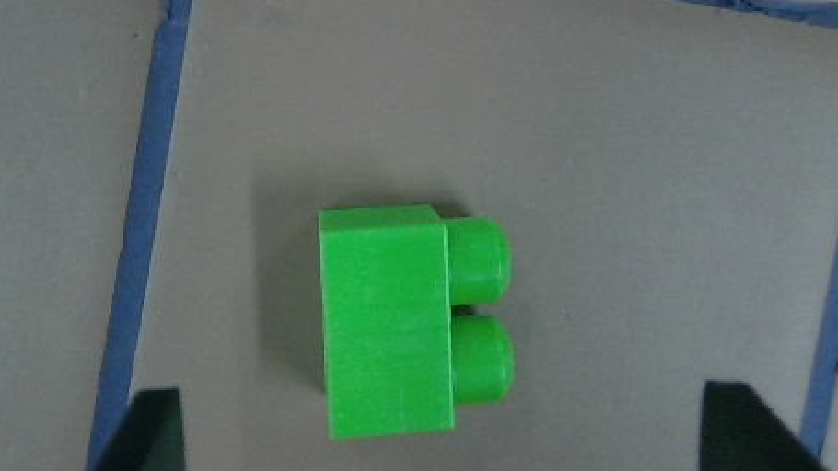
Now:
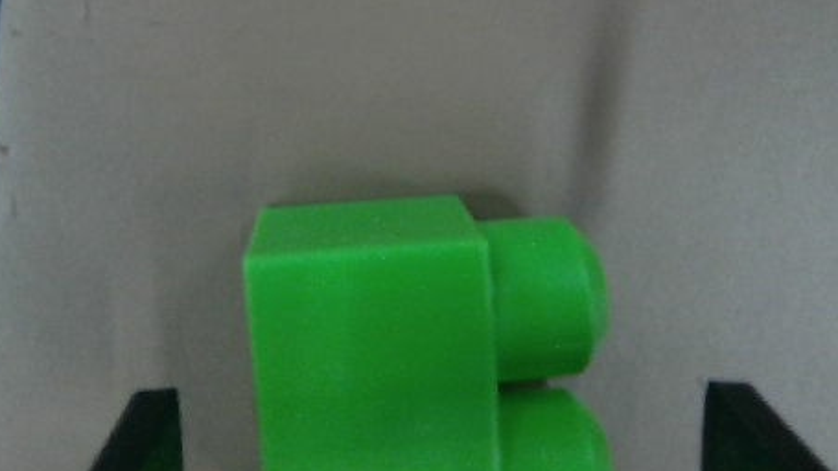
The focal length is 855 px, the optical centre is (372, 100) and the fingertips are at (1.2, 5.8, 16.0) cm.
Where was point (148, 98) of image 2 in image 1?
[257, 147]
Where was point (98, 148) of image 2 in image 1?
[228, 174]
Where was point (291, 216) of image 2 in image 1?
[339, 213]
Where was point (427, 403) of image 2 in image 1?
[413, 313]
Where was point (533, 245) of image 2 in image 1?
[471, 231]
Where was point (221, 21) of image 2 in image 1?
[301, 104]
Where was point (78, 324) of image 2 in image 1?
[212, 275]
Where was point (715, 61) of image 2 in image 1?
[576, 131]
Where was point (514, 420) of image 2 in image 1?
[458, 326]
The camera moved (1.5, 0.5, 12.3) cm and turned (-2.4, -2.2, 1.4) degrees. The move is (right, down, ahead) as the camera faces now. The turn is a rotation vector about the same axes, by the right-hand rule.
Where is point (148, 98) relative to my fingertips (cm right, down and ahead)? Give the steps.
Match in image 1: (257, 147)
Lens distortion: small
Without the rotation = (257, 147) rotated by (2.4, 2.2, -1.4) degrees = (291, 113)
Disparity in x = 291 - 148 = 143 px
Pixels from centre = 291 - 372 = -81 px
Depth = (focal length * move right - pixels from centre * move ahead) / disparity = (855 * 1.5 - (-81) * 12.3) / 143 = (1282.5 - (-996.3)) / 143 = 2278.8 / 143 = 15.9 cm
Right of the camera = (x - centre x) * depth / focal length = (148 - 372) * 15.9 / 855 = -4.2 cm
Down from the camera = (y - centre y) * depth / focal length = (98 - 100) * 15.9 / 855 = 0.0 cm
From the fingertips = (right, down, depth) - fingertips = (-4.2, 0.0, 15.9) - (1.2, 5.8, 16.0) = (-5.4, -5.8, -0.1) cm
Would the fingertips close on that exact spot? no
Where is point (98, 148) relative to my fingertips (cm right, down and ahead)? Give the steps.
Match in image 1: (228, 174)
Lens distortion: small
Without the rotation = (228, 174) rotated by (2.4, 2.2, -1.4) degrees = (263, 141)
Disparity in x = 263 - 98 = 165 px
Pixels from centre = 263 - 372 = -109 px
Depth = (focal length * move right - pixels from centre * move ahead) / disparity = (855 * 1.5 - (-109) * 12.3) / 165 = (1282.5 - (-1340.7)) / 165 = 2623.2 / 165 = 15.9 cm
Right of the camera = (x - centre x) * depth / focal length = (98 - 372) * 15.9 / 855 = -5.1 cm
Down from the camera = (y - centre y) * depth / focal length = (148 - 100) * 15.9 / 855 = 0.9 cm
From the fingertips = (right, down, depth) - fingertips = (-5.1, 0.9, 15.9) - (1.2, 5.8, 16.0) = (-6.3, -4.9, -0.1) cm
Would the fingertips close on that exact spot? no
